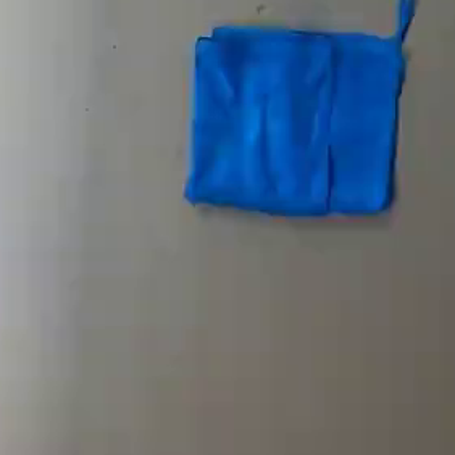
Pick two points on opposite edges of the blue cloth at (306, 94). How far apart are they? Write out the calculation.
Physical span ≈ 16.8 cm
Endpoints: (194, 87), (397, 101)
Apparent span = √((397 − 194)² + (101 − 87)²) = 203 px
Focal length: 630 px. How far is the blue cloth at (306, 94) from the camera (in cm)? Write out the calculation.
Depth = focal length × physical span / apparent span = 630 × 16.8 / 203 = 52.1 cm
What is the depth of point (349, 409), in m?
0.58
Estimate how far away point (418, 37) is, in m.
0.51
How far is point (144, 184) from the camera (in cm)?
54.1
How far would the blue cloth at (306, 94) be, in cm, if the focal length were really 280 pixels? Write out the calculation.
Depth = focal length × physical span / apparent span = 280 × 16.8 / 203 = 23.2 cm
